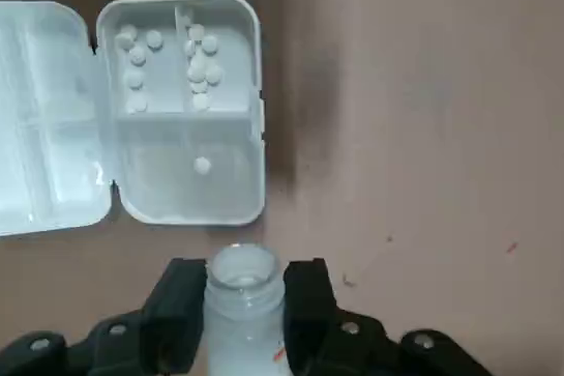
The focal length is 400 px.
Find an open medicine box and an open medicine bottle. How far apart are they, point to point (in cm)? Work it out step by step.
Open medicine box: at (151, 196), depth ≈ 20.4 cm
Open medicine bottle: at (238, 339), depth ≈ 12.0 cm
Difference in the image plane ≈ 6.2 cm
Depth difference = 20.4 − 12.0 = 8.4 cm
Straight-line distance = √(difference in the image plane² + depth difference²) = √(6.2² + 8.4²) = 10.4 cm
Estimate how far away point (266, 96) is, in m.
0.209
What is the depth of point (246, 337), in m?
0.120
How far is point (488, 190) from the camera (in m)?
0.232
